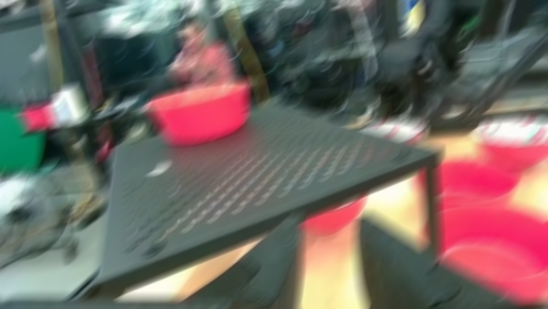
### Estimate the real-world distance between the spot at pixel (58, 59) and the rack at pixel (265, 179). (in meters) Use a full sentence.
The 3D distance between the spot at pixel (58, 59) and the rack at pixel (265, 179) comes to 2.77 metres.

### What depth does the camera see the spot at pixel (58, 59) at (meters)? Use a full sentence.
Judging by eye, the spot at pixel (58, 59) is 2.51 metres from the camera.

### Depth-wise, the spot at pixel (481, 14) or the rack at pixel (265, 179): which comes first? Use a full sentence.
Checking the spot at pixel (481, 14) against the rack at pixel (265, 179), the one with less depth is the rack at pixel (265, 179).

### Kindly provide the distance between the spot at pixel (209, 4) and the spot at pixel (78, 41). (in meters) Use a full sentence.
The distance separating the spot at pixel (209, 4) and the spot at pixel (78, 41) is roughly 0.89 metres.

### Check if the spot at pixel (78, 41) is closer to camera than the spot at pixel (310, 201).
No.

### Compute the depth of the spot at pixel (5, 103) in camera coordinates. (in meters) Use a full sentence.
From where the picture was taken, the spot at pixel (5, 103) is about 2.72 metres away.

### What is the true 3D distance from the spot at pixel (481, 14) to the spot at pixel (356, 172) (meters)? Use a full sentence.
The straight-line distance between the spot at pixel (481, 14) and the spot at pixel (356, 172) is 0.28 metres.

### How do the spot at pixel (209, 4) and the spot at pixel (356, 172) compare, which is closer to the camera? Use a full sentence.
Of the spot at pixel (209, 4) and the spot at pixel (356, 172), the one in front from the camera's view is the spot at pixel (356, 172).

